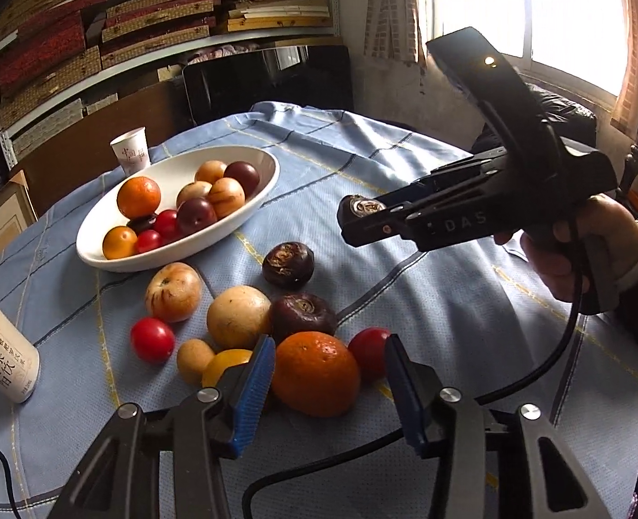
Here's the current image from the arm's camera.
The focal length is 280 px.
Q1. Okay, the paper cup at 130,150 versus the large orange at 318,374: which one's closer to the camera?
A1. The closer one is the large orange.

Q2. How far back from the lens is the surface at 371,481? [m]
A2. Somewhere near 0.103 m.

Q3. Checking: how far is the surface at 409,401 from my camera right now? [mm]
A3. About 73 mm.

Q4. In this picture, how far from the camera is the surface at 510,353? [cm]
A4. Approximately 14.1 cm.

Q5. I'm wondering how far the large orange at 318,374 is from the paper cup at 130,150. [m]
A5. I get 0.497 m.

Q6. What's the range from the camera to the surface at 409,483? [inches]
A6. 3.9 in, roughly.

